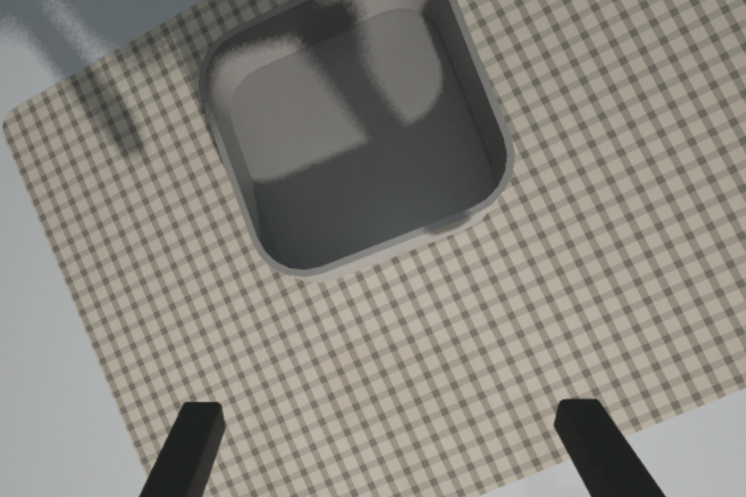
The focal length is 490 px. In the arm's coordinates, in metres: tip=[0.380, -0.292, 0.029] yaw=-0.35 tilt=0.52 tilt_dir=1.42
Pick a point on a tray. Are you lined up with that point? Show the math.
Tray: at (355, 128)
Going straight down, the gripper lands at: (395, 385)
Error right in the picture ~ -0.018 m
Error up in the picture ~ 0.122 m
Picture right, in the arm's axes = (cos(yaw), sin(yaw)) = (cos(-0.35), sin(-0.35)) = (0.939, -0.343)
Picture up, in the arm's axes = (-sin(yaw), cos(yaw)) = (0.343, 0.939)
Move = error right * picture right + error up * picture up = -0.018 * (0.939, -0.343) + 0.122 * (0.343, 0.939) = (0.025, 0.121) m
New position = tip + move = (0.380, -0.292) + (0.025, 0.121) = (0.405, -0.171) m
Distance to move = sqrt(0.025**2 + 0.121**2) = 0.124 m
Lined up (within 0.02 m)? 0.124 >= 0.02, so no
